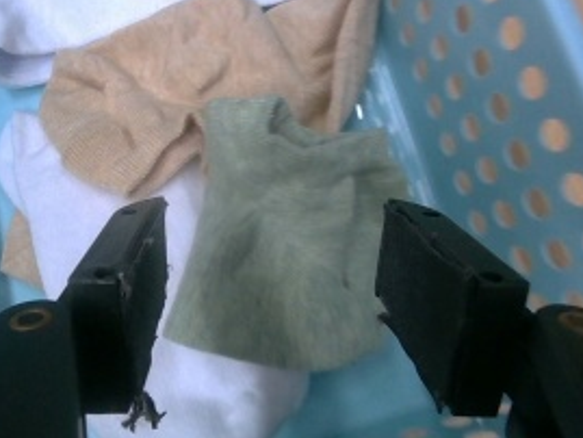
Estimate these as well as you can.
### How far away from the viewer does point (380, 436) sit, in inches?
6.6 in.

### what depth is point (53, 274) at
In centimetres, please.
15.1 cm.

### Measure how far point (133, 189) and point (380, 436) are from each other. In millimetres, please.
120 mm or so.

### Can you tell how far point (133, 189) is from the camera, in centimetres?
15.5 cm, roughly.

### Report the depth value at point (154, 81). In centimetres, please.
That's 17.7 cm.

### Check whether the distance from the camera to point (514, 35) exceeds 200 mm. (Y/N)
N

